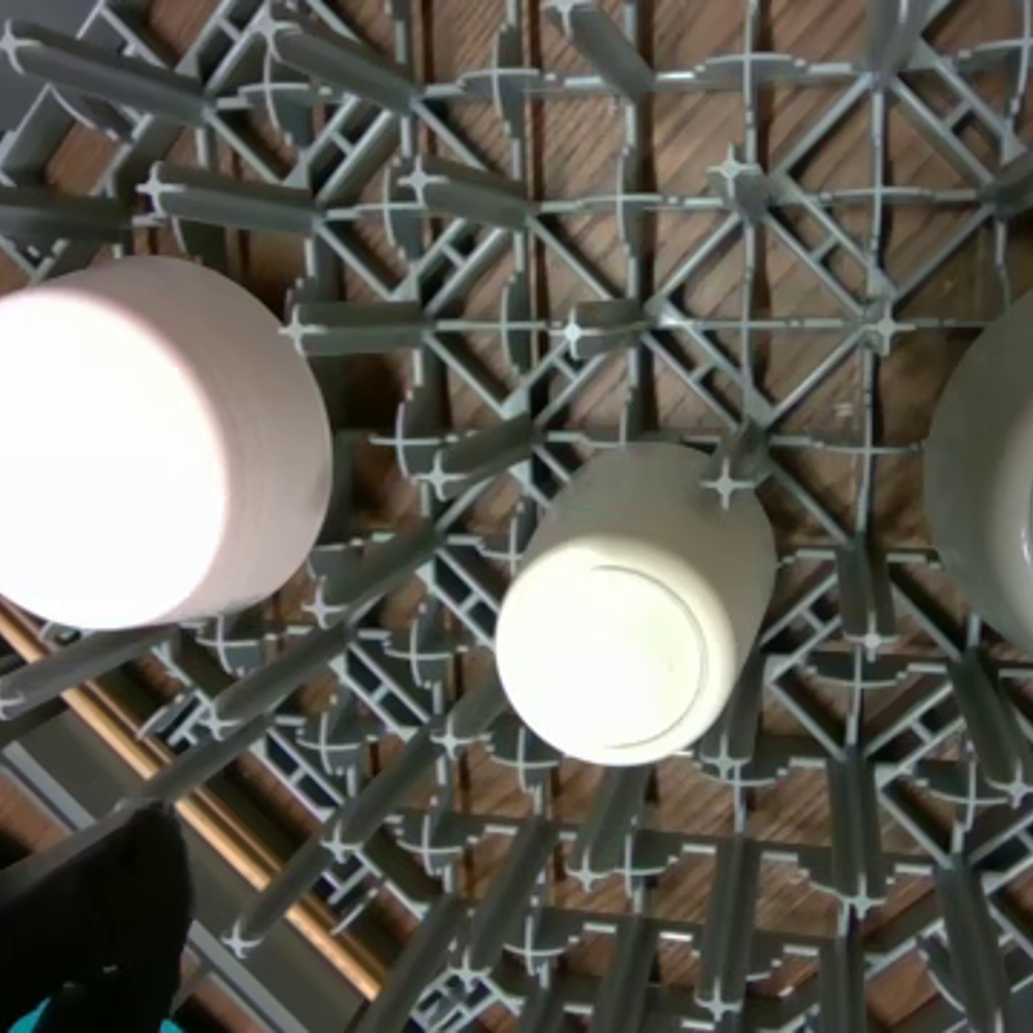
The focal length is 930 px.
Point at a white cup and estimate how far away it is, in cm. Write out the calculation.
Location: (124, 406)
Endpoints: (74, 273), (176, 620)
Span in the image = √((176 − 74)² + (620 − 273)²) = 362 px
Actual span ≈ 10.1 cm
Distance from the camera = focal length × actual span / span in the image = 930 × 10.1 / 362 = 25.9 cm
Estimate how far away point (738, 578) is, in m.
0.228
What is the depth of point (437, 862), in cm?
35.6
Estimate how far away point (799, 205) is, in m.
0.285
